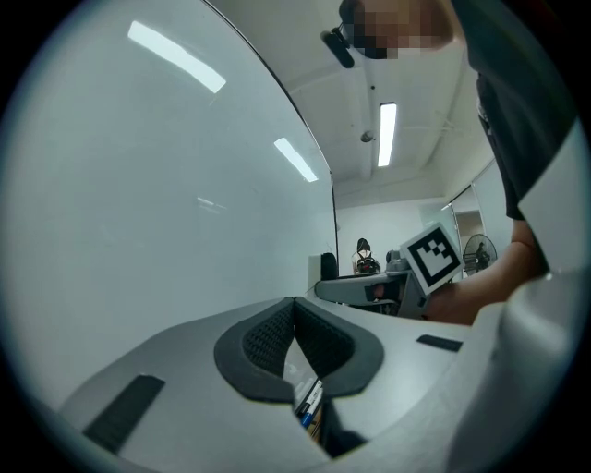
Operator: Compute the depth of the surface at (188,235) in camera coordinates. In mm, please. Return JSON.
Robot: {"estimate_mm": 105}
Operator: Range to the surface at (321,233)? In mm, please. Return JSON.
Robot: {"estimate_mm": 469}
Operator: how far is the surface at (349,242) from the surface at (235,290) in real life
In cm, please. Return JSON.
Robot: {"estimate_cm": 345.8}
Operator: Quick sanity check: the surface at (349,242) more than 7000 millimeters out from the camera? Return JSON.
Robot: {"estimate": false}
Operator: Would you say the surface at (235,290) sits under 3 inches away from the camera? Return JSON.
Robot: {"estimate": false}
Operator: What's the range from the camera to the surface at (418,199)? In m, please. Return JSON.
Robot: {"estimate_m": 2.754}
